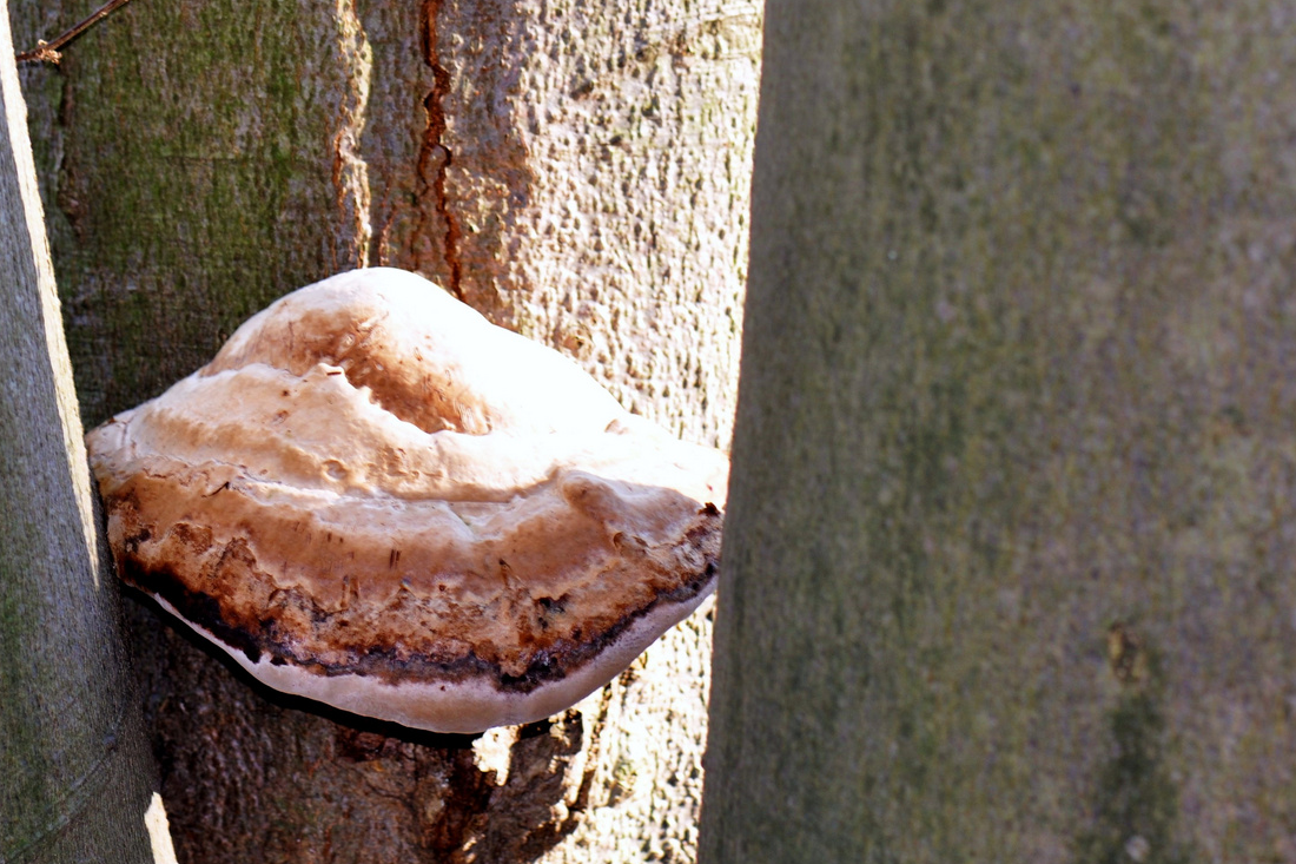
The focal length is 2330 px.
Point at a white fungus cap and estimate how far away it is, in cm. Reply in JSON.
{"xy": [411, 509], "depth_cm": 70.7}
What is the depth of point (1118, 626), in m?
0.495
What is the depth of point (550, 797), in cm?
80.6
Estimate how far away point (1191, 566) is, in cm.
48.9
